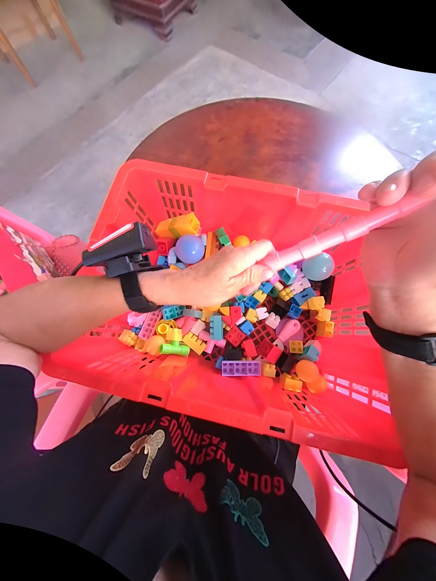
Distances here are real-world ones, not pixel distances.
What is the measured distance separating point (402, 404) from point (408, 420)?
0.56 inches

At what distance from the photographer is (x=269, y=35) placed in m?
1.38

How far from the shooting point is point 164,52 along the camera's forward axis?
1359 millimetres

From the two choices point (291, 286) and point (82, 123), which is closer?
point (291, 286)

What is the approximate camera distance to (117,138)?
1.19m

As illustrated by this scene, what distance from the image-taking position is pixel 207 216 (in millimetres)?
385

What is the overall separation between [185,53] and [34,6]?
95.9cm

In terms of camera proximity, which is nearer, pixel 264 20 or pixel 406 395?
pixel 406 395

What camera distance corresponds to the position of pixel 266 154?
53.1 cm

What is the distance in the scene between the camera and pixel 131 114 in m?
1.22

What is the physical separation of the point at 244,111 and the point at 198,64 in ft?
4.14

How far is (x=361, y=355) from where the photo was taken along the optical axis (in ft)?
1.04

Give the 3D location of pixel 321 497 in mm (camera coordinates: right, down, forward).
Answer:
(178, 357, 318)

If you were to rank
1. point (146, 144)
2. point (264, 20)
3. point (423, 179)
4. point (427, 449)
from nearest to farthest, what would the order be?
1. point (423, 179)
2. point (427, 449)
3. point (146, 144)
4. point (264, 20)

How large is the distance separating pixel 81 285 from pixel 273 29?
2371mm

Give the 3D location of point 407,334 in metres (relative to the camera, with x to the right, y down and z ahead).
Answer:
(0.163, 0.038, 0.158)

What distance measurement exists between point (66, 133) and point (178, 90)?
0.81m

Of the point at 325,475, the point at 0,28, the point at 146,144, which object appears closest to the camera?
the point at 325,475

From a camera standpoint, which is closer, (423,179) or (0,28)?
(423,179)

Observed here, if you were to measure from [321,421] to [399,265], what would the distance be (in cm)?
21.9

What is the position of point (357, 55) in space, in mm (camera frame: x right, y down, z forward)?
(1032, -1741, 1363)

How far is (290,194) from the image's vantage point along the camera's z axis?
0.30m

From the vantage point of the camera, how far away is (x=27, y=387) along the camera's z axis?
1.009 ft
